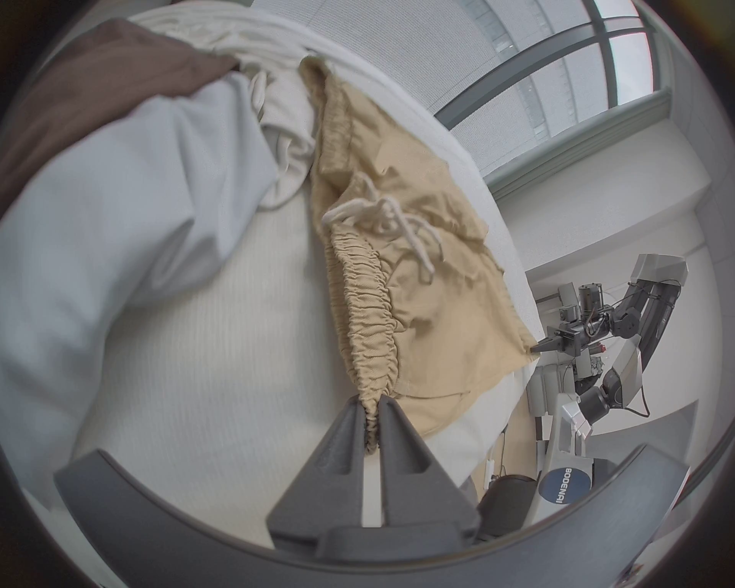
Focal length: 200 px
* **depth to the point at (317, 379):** 4 inches
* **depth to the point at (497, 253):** 20 inches
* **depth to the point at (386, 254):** 5 inches
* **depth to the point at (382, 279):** 4 inches
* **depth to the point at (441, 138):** 25 inches
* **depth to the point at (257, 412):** 3 inches
